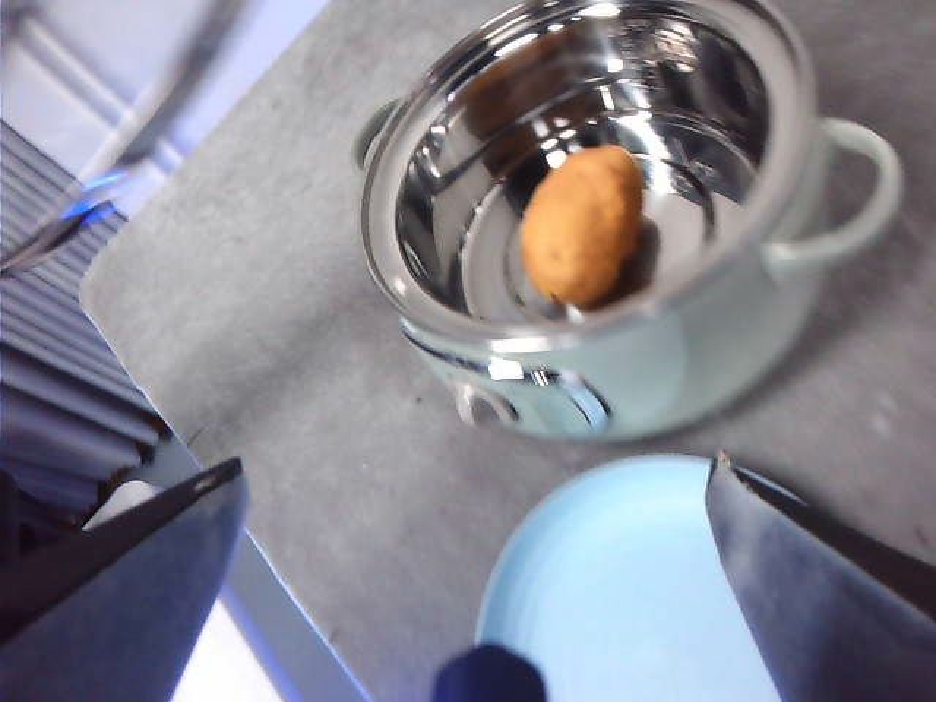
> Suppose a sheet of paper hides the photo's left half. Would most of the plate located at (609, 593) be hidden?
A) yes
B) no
B
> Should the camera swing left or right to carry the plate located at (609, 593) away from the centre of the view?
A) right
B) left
B
